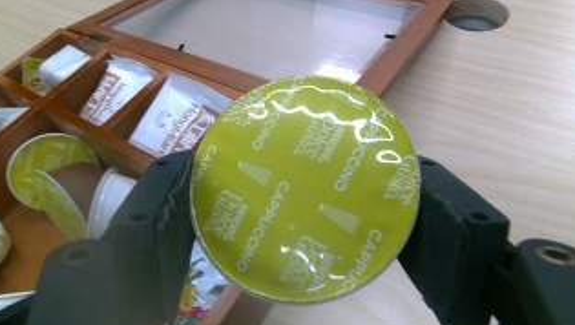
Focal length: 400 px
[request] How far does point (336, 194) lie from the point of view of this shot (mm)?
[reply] 80 mm.
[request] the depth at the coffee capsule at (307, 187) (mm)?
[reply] 80 mm.
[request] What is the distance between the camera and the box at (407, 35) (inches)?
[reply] 11.2 in.
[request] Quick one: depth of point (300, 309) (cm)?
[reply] 20.8 cm.
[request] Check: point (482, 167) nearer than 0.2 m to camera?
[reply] Nope.
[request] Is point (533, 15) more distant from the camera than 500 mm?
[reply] Nope.
